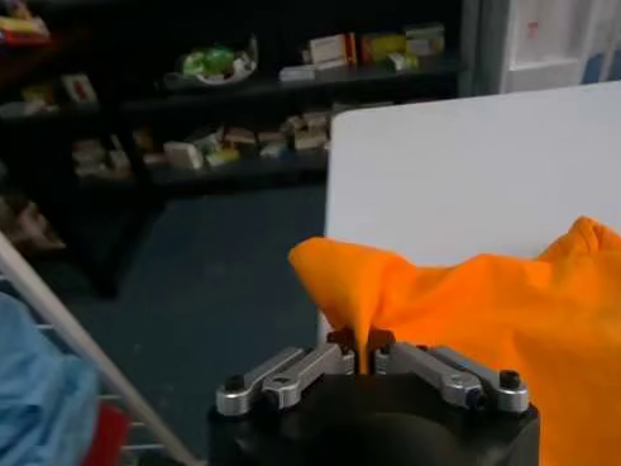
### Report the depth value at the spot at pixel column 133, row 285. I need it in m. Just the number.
1.60

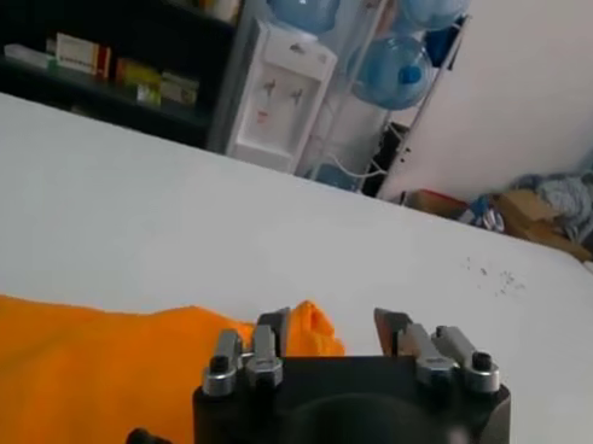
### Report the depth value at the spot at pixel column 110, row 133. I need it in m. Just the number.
0.55

